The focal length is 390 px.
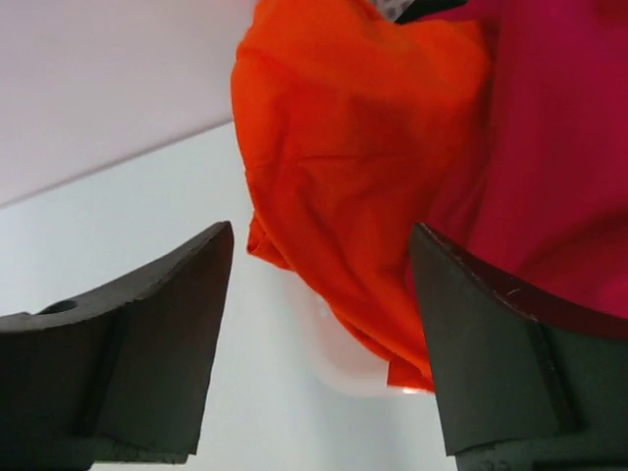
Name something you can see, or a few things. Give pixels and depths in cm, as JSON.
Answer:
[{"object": "orange t-shirt", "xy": [343, 178], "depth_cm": 19.7}, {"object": "crimson-pink shirt", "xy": [559, 148], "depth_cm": 15.8}]

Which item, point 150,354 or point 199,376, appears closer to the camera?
point 150,354

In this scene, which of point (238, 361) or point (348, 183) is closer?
point (348, 183)

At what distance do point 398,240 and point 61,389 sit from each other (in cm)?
16.0

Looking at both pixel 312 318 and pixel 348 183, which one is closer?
pixel 348 183

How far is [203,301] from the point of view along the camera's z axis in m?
0.12

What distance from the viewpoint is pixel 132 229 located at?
1.398 feet

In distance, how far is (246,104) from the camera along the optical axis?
0.671ft

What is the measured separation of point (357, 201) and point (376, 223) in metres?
0.01

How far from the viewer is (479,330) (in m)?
0.09

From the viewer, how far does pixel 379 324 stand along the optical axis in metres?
0.19

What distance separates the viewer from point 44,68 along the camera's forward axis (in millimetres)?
248

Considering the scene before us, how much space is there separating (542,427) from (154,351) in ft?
0.27

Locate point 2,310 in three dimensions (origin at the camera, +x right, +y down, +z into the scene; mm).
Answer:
(-398, 92, 478)

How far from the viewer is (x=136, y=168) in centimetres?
42.1

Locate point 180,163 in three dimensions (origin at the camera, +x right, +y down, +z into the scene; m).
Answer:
(-0.150, -0.080, 0.414)

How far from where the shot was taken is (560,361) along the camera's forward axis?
61 millimetres

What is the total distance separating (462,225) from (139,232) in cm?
35.6
